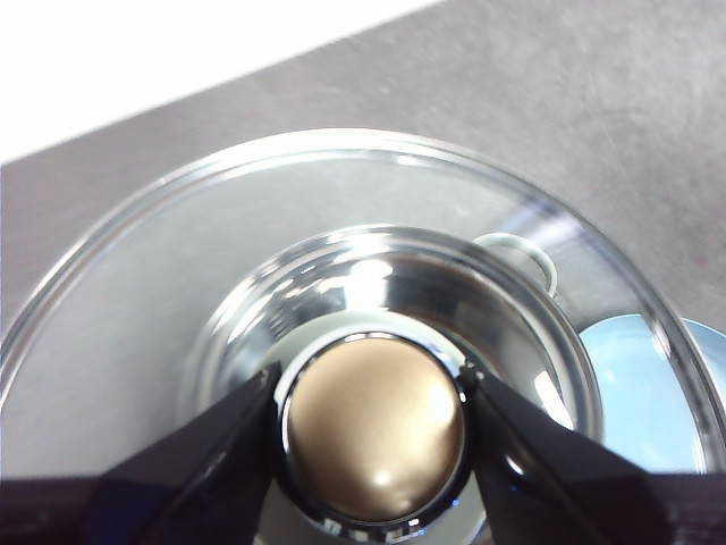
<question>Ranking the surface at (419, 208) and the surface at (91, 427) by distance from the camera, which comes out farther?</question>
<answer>the surface at (419, 208)</answer>
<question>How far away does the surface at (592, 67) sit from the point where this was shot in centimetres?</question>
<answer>about 71.2 cm</answer>
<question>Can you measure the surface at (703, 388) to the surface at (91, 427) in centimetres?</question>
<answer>about 44.2 cm</answer>
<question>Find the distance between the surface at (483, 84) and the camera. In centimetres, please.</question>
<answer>about 69.5 cm</answer>
